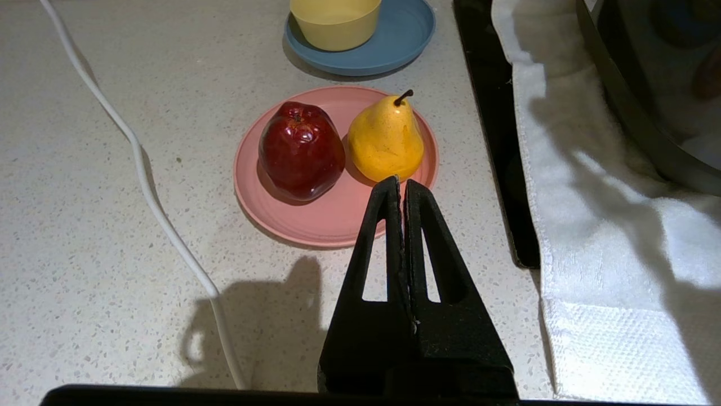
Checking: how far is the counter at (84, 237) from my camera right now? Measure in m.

0.322 metres

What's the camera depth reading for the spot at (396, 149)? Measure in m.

0.303 metres

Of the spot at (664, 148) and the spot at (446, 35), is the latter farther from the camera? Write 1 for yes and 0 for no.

1

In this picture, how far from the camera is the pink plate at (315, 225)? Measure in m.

0.322 metres

